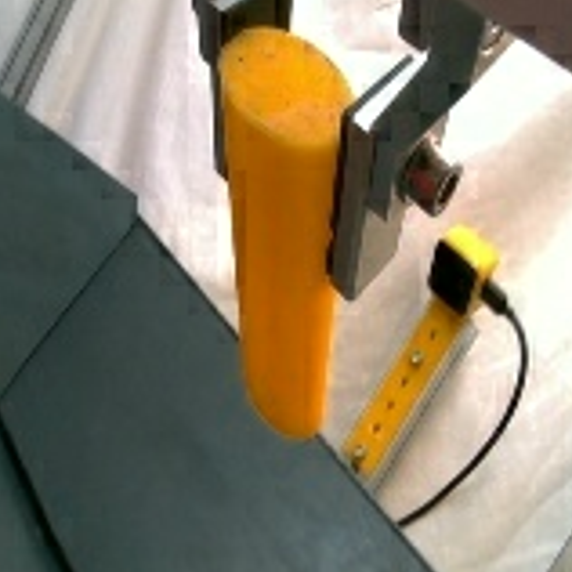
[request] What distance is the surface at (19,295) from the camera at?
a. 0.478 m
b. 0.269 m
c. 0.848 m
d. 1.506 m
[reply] a
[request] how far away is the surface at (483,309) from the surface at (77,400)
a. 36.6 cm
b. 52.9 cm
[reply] a
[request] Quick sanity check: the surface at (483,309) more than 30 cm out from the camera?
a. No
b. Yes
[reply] b
